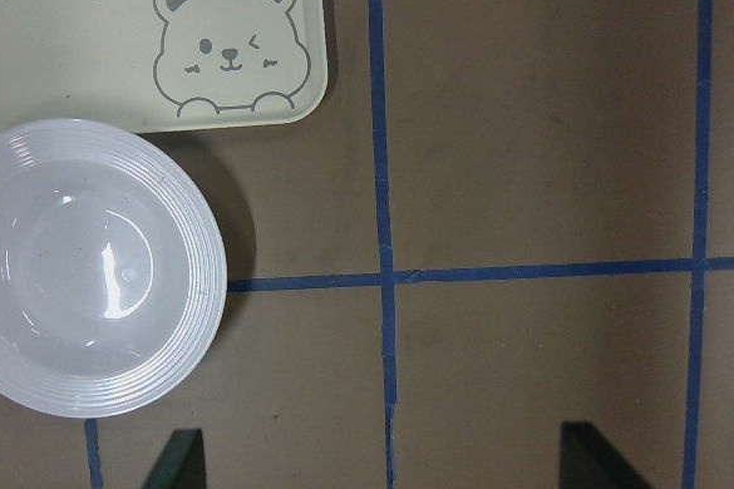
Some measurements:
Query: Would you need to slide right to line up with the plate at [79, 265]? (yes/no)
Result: No.
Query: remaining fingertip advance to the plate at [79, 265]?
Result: 29.2 cm.
